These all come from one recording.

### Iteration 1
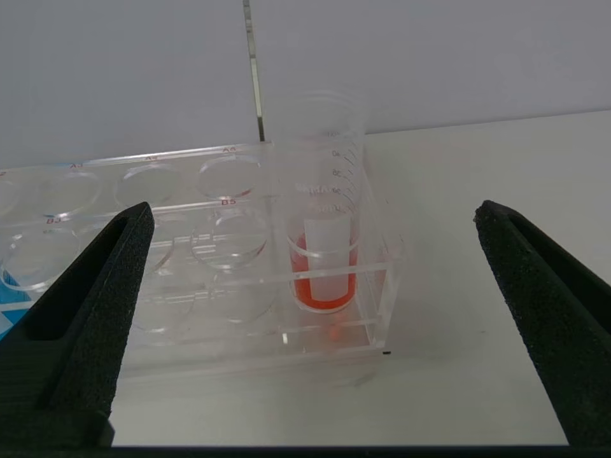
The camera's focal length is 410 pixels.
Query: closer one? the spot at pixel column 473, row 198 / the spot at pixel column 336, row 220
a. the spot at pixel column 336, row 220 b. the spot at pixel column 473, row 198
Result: a. the spot at pixel column 336, row 220
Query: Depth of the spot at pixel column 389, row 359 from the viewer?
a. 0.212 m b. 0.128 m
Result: a. 0.212 m

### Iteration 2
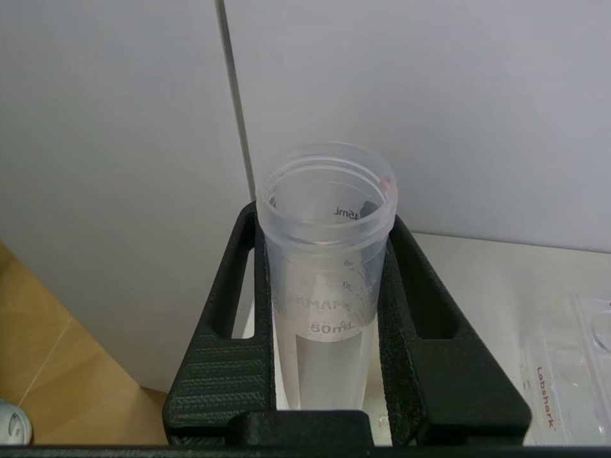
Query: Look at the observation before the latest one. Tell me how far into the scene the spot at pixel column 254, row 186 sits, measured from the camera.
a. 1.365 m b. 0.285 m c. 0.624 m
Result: b. 0.285 m
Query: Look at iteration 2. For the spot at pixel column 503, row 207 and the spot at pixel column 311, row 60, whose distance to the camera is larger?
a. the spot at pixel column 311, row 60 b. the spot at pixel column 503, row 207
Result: b. the spot at pixel column 503, row 207

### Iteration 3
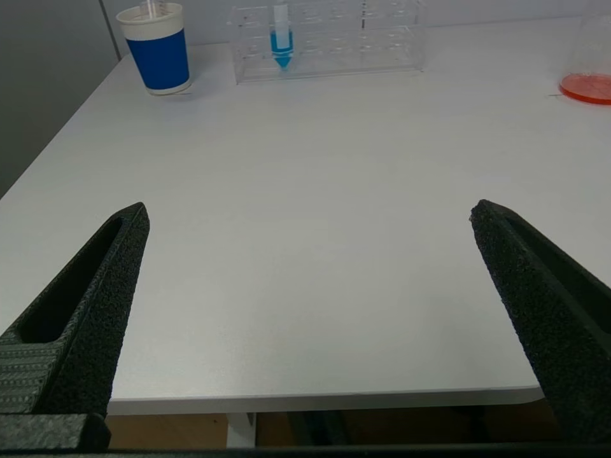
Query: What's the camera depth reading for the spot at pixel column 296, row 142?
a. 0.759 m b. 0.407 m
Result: b. 0.407 m
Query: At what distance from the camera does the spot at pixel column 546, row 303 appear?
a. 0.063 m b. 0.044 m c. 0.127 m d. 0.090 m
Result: d. 0.090 m
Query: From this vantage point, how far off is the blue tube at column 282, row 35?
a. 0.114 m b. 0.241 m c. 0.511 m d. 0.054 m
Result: c. 0.511 m

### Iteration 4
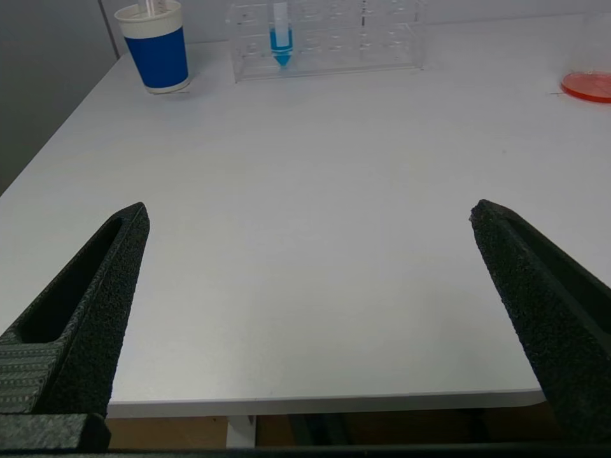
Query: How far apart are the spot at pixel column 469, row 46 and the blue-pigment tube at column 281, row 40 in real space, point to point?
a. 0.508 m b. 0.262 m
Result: b. 0.262 m
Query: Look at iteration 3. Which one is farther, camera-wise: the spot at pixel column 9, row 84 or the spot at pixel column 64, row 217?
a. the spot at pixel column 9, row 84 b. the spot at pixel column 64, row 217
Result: a. the spot at pixel column 9, row 84
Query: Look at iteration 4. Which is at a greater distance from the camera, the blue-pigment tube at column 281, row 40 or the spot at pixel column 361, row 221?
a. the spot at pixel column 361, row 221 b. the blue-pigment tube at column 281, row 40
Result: b. the blue-pigment tube at column 281, row 40
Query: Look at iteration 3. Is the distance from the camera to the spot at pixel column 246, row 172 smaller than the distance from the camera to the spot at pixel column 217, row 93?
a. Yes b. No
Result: a. Yes
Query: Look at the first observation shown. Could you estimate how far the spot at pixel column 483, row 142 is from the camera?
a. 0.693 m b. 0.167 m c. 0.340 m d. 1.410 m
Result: c. 0.340 m
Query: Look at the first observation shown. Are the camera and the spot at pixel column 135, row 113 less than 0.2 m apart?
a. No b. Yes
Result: a. No
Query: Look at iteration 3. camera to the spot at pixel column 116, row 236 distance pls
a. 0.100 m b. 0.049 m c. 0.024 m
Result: a. 0.100 m
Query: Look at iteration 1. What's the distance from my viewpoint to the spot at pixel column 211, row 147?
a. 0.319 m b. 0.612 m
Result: a. 0.319 m
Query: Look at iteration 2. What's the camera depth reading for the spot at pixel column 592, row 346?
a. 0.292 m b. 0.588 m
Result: a. 0.292 m
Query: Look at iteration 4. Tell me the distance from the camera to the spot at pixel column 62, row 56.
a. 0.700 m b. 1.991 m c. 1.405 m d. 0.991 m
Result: a. 0.700 m
